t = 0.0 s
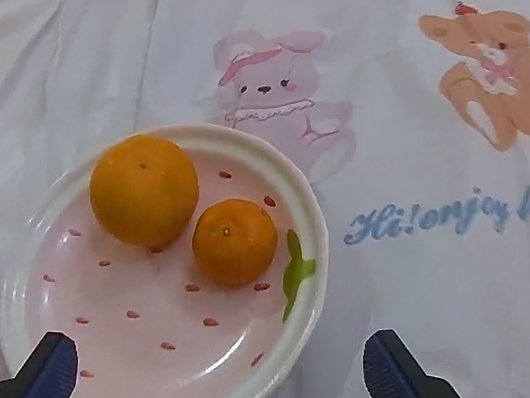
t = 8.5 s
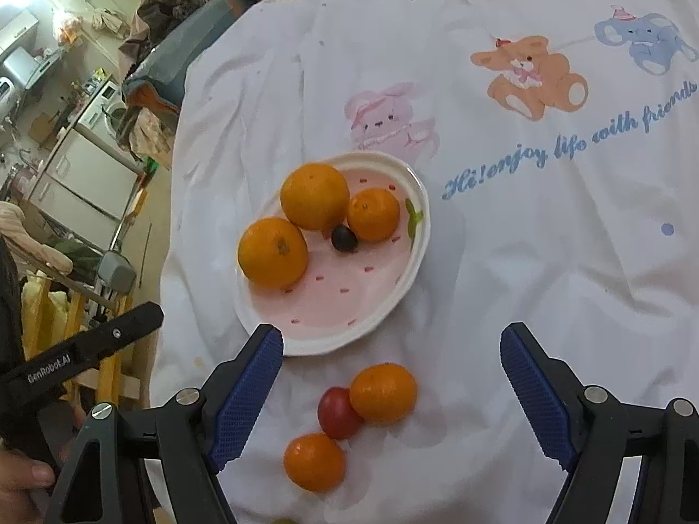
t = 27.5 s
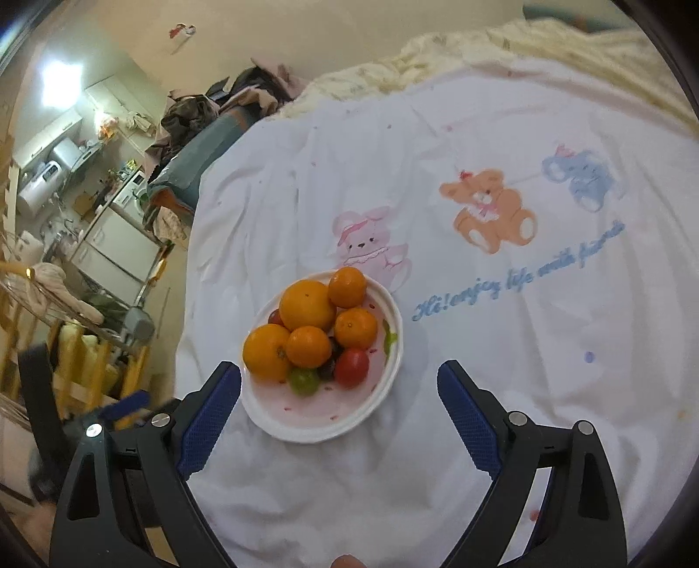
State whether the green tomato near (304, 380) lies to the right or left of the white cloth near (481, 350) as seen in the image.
Left.
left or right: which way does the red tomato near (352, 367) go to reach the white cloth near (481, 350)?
Right.
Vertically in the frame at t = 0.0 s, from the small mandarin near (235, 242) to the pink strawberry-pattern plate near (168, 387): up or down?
Down.
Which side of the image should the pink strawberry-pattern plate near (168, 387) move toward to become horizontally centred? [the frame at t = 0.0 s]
Right.
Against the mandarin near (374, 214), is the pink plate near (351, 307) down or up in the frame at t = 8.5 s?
Down.
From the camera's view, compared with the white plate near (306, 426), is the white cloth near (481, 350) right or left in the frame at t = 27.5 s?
Right.
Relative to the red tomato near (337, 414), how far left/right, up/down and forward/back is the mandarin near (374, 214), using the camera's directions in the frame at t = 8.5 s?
Right by 2.2 cm; up by 13.8 cm; forward by 6.2 cm.
